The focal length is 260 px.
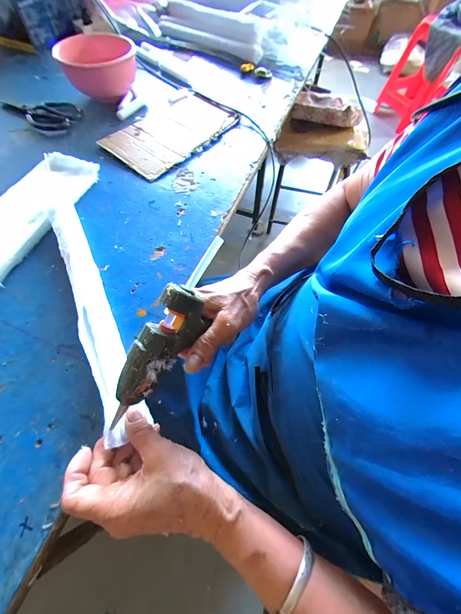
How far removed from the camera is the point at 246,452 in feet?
1.013

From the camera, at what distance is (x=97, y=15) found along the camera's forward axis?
70.1 cm

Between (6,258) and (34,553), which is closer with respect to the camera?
(34,553)

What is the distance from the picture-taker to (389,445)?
129 mm

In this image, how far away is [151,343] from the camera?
206 mm

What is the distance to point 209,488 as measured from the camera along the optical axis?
200 millimetres

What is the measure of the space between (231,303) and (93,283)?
7.03 inches

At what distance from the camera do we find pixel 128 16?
0.713 meters

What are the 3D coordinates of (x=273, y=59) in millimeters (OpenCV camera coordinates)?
(104, -601, 629)

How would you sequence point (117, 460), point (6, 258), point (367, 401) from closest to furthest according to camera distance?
point (367, 401), point (117, 460), point (6, 258)

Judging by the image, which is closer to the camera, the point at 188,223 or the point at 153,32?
the point at 188,223

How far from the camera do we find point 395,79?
5.106 feet

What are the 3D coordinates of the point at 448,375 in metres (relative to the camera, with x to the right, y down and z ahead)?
(0.100, 0.031, 0.119)

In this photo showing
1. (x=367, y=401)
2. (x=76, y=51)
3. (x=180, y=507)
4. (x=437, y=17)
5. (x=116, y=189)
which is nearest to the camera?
(x=367, y=401)

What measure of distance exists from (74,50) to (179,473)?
76.4 cm

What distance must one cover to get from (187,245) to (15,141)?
0.418 metres

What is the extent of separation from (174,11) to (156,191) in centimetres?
70.8

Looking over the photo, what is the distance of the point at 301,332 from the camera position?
0.784ft

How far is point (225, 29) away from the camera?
63.5 cm

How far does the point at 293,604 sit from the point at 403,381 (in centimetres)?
18.1

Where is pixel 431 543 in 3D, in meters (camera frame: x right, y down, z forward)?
(0.085, 0.100, 0.110)

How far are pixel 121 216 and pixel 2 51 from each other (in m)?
0.684

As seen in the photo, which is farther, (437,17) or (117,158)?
(437,17)
